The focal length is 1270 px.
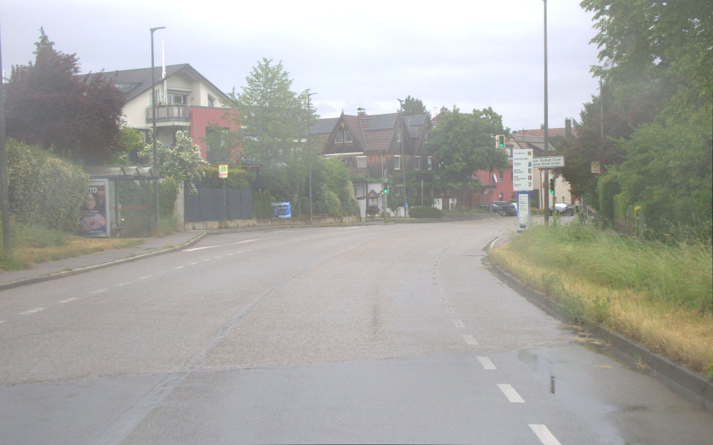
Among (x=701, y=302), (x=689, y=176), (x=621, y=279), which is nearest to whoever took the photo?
(x=701, y=302)

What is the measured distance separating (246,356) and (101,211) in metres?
32.9

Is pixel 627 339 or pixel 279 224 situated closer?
pixel 627 339

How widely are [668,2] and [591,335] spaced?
473 inches

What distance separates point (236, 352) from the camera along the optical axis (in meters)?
13.0

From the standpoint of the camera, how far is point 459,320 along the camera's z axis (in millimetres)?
16826

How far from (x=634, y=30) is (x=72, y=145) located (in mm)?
23455

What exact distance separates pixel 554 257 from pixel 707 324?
12718 millimetres

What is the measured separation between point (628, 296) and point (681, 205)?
18.5 m

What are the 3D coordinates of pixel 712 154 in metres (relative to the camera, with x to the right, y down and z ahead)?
(8.61, -1.52, 30.52)

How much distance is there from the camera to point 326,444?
8231 mm

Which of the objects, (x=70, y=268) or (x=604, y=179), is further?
(x=604, y=179)

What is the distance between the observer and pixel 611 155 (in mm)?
63693

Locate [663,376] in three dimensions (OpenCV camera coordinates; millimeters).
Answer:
(2803, 1428, 11542)

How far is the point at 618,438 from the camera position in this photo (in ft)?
27.8

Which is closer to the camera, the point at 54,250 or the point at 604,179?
the point at 54,250

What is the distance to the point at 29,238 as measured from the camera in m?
30.9

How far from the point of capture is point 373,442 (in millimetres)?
8251

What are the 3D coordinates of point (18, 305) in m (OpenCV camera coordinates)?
(-4.74, 1.23, 17.99)

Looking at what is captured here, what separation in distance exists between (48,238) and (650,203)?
67.6ft

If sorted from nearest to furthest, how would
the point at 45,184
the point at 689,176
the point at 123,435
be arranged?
the point at 123,435 < the point at 689,176 < the point at 45,184

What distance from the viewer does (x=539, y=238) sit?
3128cm

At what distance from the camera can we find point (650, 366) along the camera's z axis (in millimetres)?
12051
